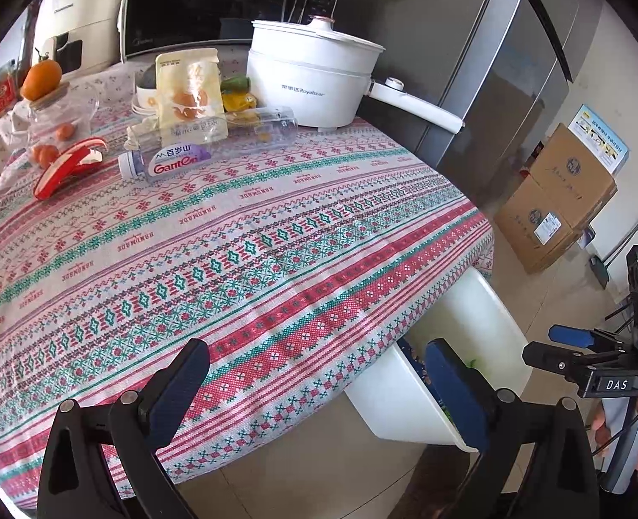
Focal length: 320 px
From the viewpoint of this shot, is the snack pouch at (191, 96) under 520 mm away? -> Yes
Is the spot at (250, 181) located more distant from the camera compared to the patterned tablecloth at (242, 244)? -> Yes
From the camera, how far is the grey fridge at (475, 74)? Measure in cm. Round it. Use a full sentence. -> Measured from the camera, the grey fridge at (475, 74) is 37 cm away.
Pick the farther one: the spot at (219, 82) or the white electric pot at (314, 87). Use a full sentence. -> For the spot at (219, 82) versus the white electric pot at (314, 87), the deeper object is the white electric pot at (314, 87).
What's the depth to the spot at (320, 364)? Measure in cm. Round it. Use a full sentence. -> The distance from the camera to the spot at (320, 364) is 19 cm.
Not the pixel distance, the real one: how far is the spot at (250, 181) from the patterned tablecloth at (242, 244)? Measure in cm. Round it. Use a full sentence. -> Measured point to point, the spot at (250, 181) and the patterned tablecloth at (242, 244) are 10 cm apart.
